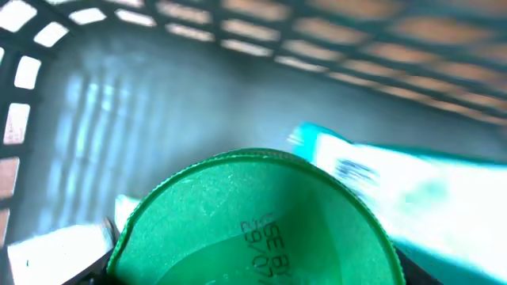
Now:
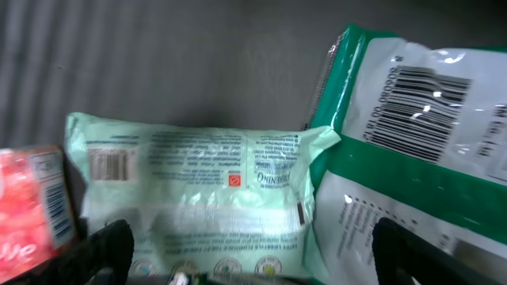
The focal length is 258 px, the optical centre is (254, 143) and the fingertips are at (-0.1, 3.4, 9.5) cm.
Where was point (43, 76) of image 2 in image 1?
[99, 171]
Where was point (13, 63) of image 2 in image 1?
[79, 165]
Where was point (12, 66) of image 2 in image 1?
[79, 166]
